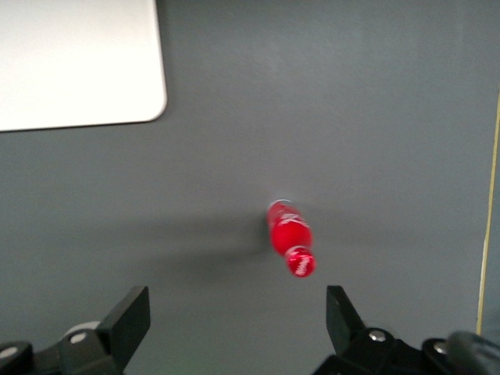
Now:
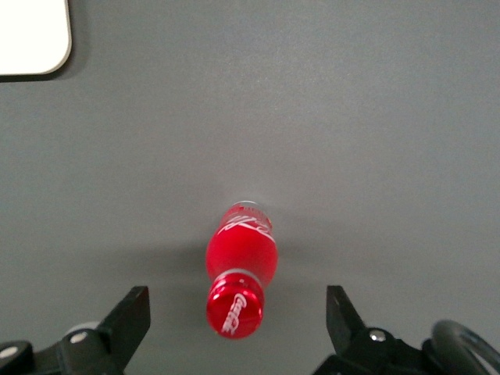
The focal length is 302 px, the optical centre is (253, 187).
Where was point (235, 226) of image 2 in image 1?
[289, 222]
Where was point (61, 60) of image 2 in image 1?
[159, 111]
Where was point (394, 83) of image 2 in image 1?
[380, 117]
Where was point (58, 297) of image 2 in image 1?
[158, 266]
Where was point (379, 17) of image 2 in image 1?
[370, 73]
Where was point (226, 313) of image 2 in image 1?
[296, 266]
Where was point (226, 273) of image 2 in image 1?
[296, 248]
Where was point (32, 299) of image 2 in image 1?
[141, 268]
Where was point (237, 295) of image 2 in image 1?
[304, 258]
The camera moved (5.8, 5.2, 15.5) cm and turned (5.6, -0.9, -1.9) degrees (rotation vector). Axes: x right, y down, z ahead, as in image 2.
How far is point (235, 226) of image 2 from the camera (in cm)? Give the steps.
Same point in image 1: (289, 222)
Lens distortion: small
Without the rotation = (289, 222) rotated by (-5.6, 0.9, 1.9) degrees = (293, 254)
Parallax in x = 293 - 235 = 58 px
Pixels from centre = 293 - 253 = 40 px
Depth = (focal length * move right - pixels from centre * move ahead) / parallax = (302 * 5.8 - 40 * 15.5) / 58 = (1751.6 - 620) / 58 = 1131.6 / 58 = 19.5 cm
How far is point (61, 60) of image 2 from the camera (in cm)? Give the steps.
Same point in image 1: (159, 111)
Lens distortion: small
Without the rotation = (159, 111) rotated by (-5.6, 0.9, 1.9) degrees = (168, 139)
Parallax in x = 168 - 61 = 107 px
Pixels from centre = 168 - 253 = -85 px
Depth = (focal length * move right - pixels from centre * move ahead) / parallax = (302 * 5.8 - (-85) * 15.5) / 107 = (1751.6 - (-1317.5)) / 107 = 3069.1 / 107 = 28.7 cm
